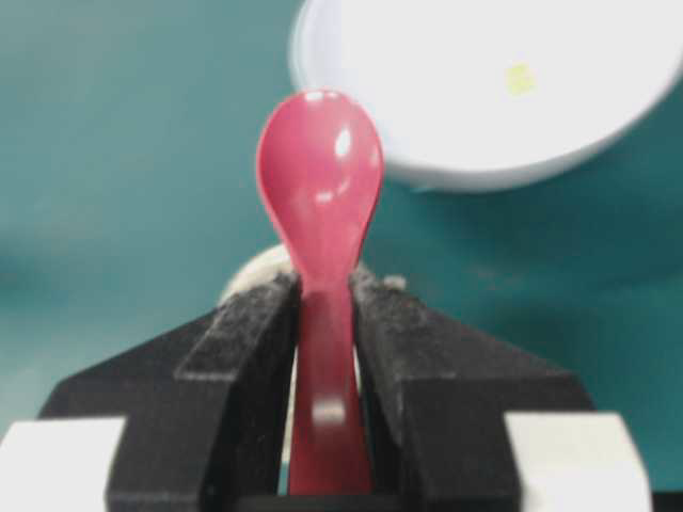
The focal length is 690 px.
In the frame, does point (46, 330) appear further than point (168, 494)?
Yes

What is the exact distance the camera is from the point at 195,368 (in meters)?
0.089

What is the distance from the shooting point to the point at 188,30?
411mm

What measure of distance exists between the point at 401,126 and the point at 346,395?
194 millimetres

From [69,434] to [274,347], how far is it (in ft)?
0.112

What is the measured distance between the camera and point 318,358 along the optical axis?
150 mm

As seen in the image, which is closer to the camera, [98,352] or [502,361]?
[502,361]

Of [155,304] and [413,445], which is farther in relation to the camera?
[155,304]

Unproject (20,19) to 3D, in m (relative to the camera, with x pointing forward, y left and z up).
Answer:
(0.444, 0.203, 0.158)

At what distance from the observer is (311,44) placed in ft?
0.959

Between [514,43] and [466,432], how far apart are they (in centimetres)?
29.6

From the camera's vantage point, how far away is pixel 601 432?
2.92 inches

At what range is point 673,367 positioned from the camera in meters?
0.264

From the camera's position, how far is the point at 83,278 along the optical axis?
33.1cm

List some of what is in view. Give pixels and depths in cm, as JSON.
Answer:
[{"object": "spoon", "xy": [320, 181], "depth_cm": 20.7}]

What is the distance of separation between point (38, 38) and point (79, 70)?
0.157 feet

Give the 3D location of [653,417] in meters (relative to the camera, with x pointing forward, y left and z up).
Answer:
(0.256, -0.117, -0.056)

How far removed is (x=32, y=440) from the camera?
71mm
